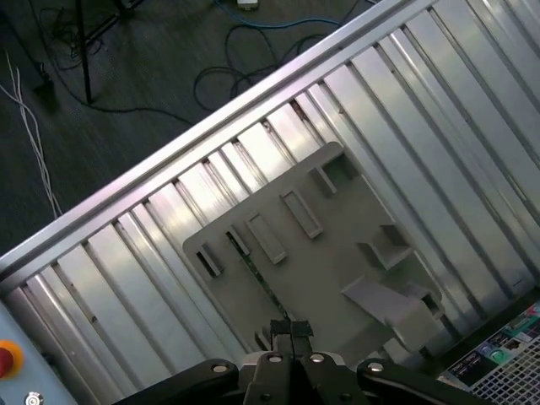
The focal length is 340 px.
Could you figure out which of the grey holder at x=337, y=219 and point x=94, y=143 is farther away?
point x=94, y=143
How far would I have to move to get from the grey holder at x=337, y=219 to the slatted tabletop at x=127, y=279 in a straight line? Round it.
0.24 metres
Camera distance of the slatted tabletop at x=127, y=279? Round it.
0.36 metres
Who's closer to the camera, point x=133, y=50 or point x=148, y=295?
point x=148, y=295
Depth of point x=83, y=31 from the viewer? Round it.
1.04 metres
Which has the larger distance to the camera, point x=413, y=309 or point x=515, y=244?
point x=515, y=244
